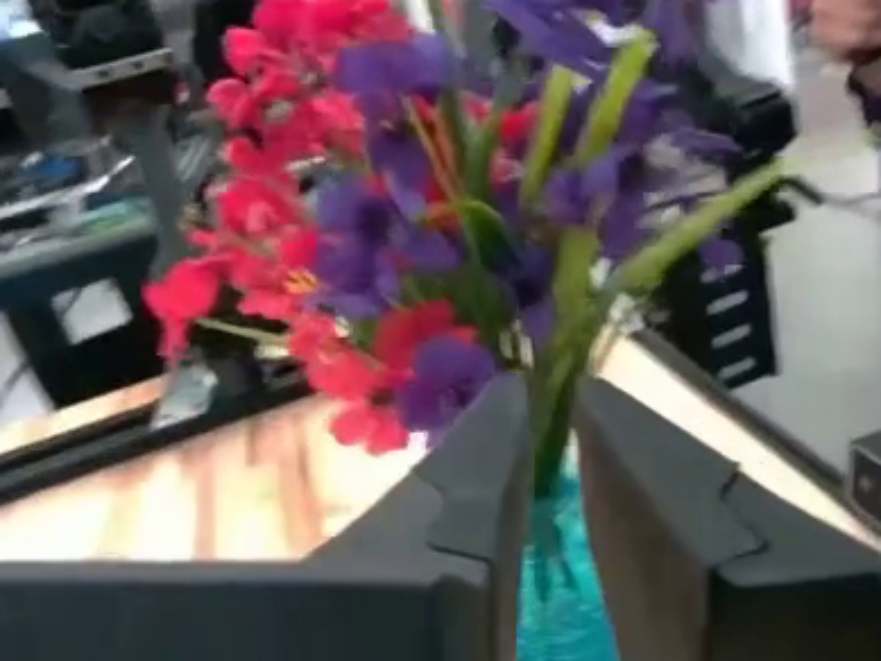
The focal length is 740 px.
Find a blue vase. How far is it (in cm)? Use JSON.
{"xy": [562, 628], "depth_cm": 33.6}
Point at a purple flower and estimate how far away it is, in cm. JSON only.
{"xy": [458, 367], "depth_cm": 21.2}
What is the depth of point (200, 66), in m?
0.441
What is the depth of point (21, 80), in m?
0.399
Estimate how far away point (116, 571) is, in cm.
3.5
